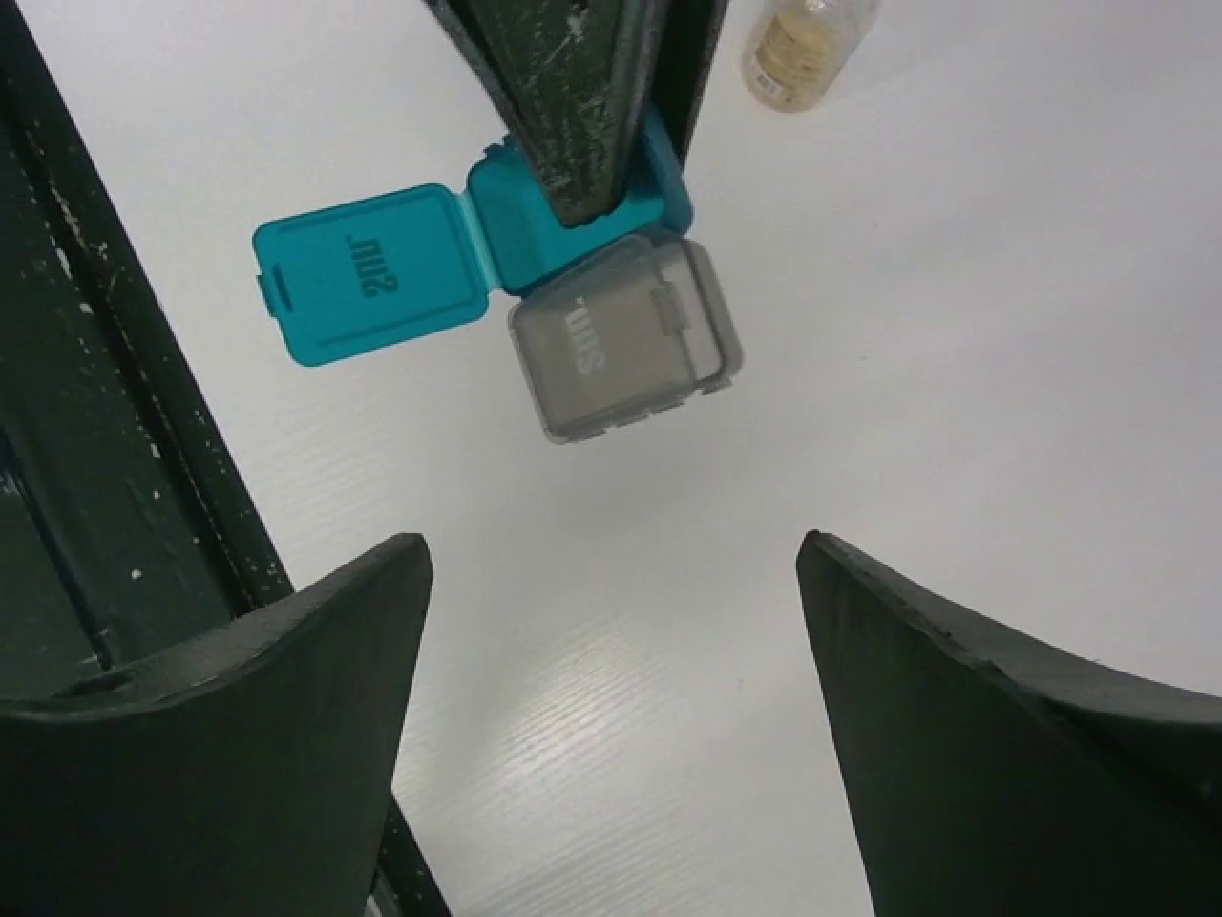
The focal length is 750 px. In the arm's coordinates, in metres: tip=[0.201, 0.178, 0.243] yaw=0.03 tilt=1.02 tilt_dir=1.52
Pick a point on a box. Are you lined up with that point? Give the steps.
Box: pixel (659, 193)
Going straight down, the gripper lands at: (558, 553)
Offset right in the image ≈ 0.006 m
Offset up in the image ≈ 0.063 m
Image right, in the arm's axes = (cos(yaw), sin(yaw)) = (cos(0.03), sin(0.03)) = (1.000, 0.030)
Image up, in the arm's axes = (-sin(yaw), cos(yaw)) = (-0.030, 1.000)
Move = offset right × image right + offset up × image up = 0.006 × (1.000, 0.030) + 0.063 × (-0.030, 1.000) = (0.004, 0.063) m
New position = tip + move = (0.201, 0.178) + (0.004, 0.063) = (0.205, 0.241) m
Distance to move = √(0.004² + 0.063²) = 0.063 m
Lined up (within 0.02 m)? 0.063 ≥ 0.02, so no
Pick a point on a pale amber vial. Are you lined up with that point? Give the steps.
Pale amber vial: pixel (806, 42)
Going straight down, the gripper lands at: (558, 553)
Offset right in the image ≈ 0.113 m
Offset up in the image ≈ 0.241 m
Image right, in the arm's axes = (cos(yaw), sin(yaw)) = (cos(0.03), sin(0.03)) = (1.000, 0.030)
Image up, in the arm's axes = (-sin(yaw), cos(yaw)) = (-0.030, 1.000)
Move = offset right × image right + offset up × image up = 0.113 × (1.000, 0.030) + 0.241 × (-0.030, 1.000) = (0.106, 0.244) m
New position = tip + move = (0.201, 0.178) + (0.106, 0.244) = (0.307, 0.422) m
Distance to move = √(0.106² + 0.244²) = 0.266 m
Lined up (within 0.02 m)? 0.266 ≥ 0.02, so no
